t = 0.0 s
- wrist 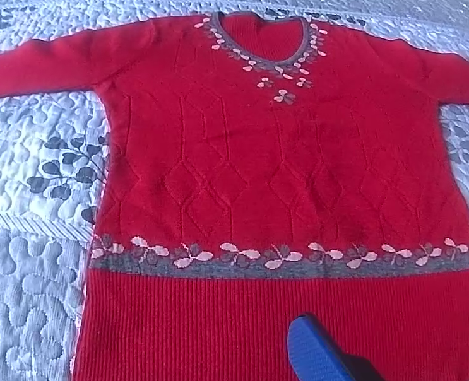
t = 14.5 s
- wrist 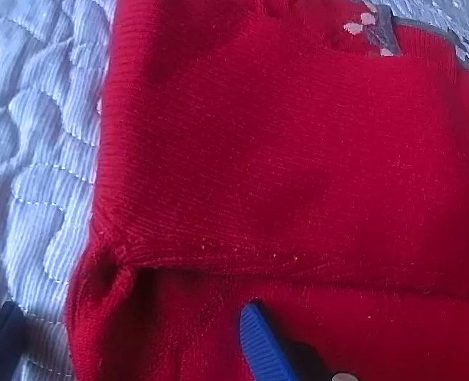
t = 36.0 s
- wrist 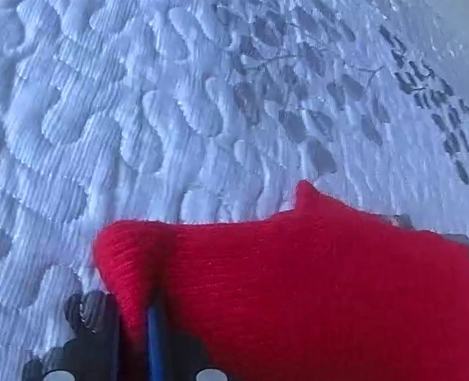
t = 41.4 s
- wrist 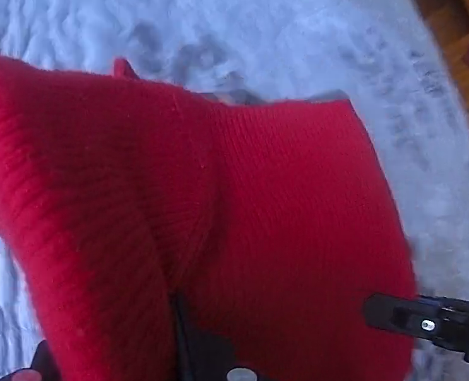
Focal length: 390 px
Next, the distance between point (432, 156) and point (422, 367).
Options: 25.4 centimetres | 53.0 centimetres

25.4 centimetres

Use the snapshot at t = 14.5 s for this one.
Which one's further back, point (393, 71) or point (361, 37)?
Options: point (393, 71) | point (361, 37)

point (361, 37)

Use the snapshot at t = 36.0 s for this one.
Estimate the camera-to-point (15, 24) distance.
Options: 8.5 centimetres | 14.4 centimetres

14.4 centimetres

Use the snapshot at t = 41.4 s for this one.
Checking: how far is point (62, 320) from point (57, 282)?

0.9 centimetres

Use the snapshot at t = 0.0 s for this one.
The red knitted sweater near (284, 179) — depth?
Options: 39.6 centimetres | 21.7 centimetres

39.6 centimetres

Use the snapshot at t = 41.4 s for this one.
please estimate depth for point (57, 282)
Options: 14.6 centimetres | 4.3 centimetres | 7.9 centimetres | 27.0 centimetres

7.9 centimetres

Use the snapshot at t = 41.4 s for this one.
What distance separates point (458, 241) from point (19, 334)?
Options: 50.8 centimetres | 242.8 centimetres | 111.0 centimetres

50.8 centimetres

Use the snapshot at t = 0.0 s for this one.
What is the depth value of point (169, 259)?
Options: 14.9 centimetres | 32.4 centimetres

32.4 centimetres

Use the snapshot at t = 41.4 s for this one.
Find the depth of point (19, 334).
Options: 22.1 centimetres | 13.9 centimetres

13.9 centimetres

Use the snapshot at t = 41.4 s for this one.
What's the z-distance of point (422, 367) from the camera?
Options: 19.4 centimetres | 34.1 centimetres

34.1 centimetres

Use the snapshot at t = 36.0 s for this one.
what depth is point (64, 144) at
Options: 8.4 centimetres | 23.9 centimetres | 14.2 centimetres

14.2 centimetres

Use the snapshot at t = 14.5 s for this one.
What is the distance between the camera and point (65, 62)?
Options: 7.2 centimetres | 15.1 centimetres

15.1 centimetres

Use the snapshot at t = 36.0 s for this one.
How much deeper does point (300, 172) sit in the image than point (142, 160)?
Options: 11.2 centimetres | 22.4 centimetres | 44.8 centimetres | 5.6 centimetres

5.6 centimetres

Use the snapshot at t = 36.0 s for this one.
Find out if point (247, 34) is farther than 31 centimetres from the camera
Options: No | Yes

No

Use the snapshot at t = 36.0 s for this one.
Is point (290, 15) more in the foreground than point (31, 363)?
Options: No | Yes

No

